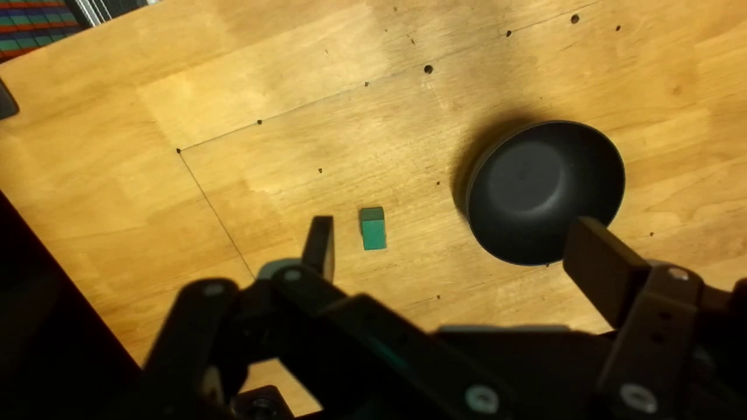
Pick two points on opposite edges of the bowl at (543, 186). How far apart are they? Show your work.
True size ~ 18.0 cm
Edge pixels: (477, 239), (612, 143)
Size in pixels = sqrt((612 - 477)**2 + (239 - 143)**2) = 166 px
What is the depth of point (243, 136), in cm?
50.6
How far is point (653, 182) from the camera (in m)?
0.564
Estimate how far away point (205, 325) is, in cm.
9.3
